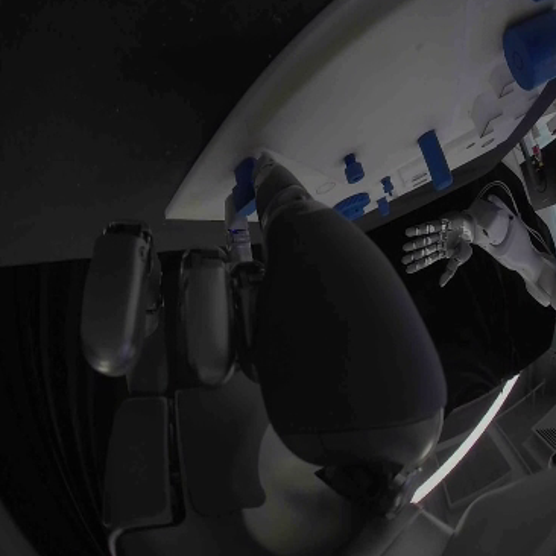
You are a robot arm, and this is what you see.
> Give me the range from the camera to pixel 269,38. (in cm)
roughly 5.8 centimetres
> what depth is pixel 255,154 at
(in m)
roughly 0.118 metres
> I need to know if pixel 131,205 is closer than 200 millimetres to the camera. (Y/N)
Y
